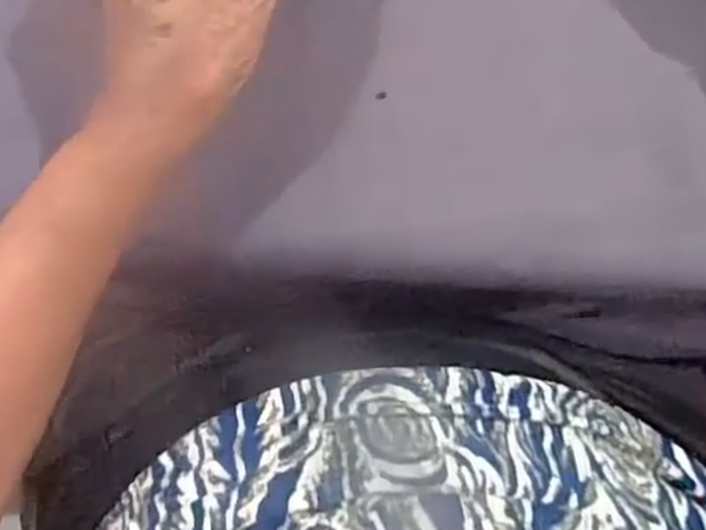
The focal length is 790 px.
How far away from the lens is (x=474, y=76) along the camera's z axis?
314mm

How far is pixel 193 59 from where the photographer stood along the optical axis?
0.243 metres

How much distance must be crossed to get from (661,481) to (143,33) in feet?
0.858

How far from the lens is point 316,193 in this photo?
1.026 feet

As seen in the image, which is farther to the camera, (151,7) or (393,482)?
(393,482)

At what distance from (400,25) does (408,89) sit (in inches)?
0.99

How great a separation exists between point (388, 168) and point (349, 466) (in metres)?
0.113

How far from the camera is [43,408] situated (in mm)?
289

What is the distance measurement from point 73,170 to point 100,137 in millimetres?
15

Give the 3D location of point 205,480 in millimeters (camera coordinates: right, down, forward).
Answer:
(-59, 82, 315)

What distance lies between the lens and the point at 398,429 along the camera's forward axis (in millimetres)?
321

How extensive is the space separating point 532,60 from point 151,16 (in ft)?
0.498

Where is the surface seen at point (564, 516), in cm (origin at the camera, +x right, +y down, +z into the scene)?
(6.9, 8.4, 31.0)

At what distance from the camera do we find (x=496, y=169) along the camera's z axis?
0.325 metres

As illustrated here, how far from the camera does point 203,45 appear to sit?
0.796ft

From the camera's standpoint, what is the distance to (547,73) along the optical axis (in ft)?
1.033

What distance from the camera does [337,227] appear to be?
1.045 ft

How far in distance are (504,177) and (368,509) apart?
0.135m

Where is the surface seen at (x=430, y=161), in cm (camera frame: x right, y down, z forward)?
(2.9, -4.3, 32.1)
